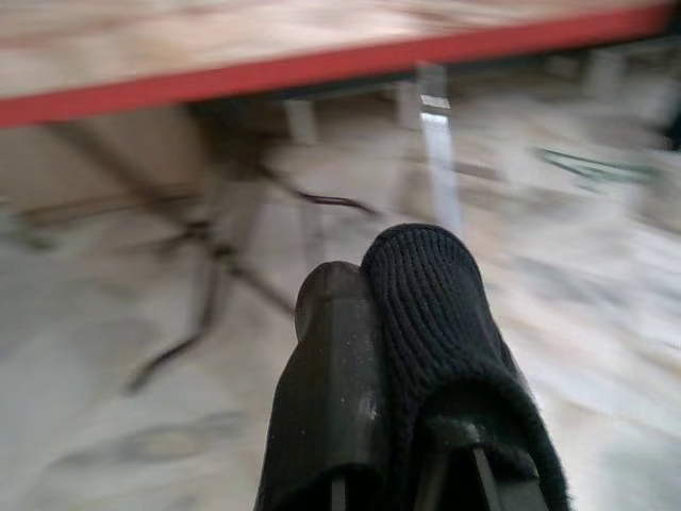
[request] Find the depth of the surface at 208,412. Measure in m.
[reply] The camera is separated from the surface at 208,412 by 0.849 m.
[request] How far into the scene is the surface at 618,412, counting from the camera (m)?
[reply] In this image, the depth of the surface at 618,412 is roughly 0.802 m.
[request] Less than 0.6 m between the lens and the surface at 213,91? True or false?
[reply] true
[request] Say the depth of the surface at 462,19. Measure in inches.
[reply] The camera is separated from the surface at 462,19 by 11.5 in.
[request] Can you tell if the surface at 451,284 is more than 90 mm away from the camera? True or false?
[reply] false
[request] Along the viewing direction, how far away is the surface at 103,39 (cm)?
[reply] In camera coordinates, the surface at 103,39 has a depth of 29.1 cm.
